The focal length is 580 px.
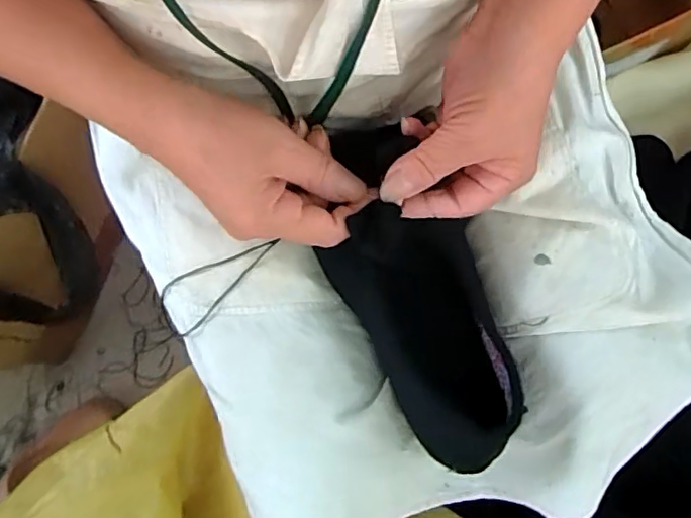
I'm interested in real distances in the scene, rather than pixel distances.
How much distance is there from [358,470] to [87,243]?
1.374ft

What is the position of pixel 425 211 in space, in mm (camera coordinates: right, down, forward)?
(49, -28, 337)

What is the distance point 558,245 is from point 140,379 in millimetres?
664

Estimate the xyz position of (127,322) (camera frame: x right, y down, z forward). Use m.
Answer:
(-0.302, 0.088, 0.864)

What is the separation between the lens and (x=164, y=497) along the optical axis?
23.49 inches

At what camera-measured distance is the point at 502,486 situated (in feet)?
1.35

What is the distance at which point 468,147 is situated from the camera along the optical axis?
11.85 inches

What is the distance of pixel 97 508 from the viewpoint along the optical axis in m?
0.55

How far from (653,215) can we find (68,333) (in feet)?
2.60

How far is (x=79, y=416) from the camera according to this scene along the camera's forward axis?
842 mm

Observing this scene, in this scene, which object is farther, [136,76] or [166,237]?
[166,237]

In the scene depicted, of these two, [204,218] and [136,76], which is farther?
[204,218]

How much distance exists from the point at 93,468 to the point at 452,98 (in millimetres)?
466

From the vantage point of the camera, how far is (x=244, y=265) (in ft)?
1.22

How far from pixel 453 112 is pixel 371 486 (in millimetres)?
234

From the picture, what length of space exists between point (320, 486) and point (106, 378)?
59.1 cm

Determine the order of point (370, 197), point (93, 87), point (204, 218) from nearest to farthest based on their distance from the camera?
point (93, 87) < point (370, 197) < point (204, 218)

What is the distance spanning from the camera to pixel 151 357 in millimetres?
853

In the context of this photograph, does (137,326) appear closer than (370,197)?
No

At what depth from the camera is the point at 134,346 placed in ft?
2.81

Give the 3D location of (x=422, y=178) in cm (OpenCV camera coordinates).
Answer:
(4.4, -4.5, 31.9)

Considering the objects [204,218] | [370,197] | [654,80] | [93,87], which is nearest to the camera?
[93,87]

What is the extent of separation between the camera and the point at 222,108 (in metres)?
0.31
